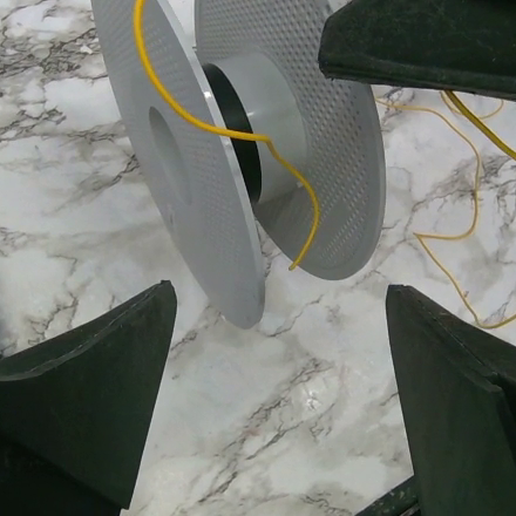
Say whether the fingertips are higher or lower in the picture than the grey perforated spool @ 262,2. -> lower
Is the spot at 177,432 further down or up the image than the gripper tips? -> down
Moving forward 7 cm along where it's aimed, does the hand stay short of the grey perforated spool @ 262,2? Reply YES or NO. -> YES
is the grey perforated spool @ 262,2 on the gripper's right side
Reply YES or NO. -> NO
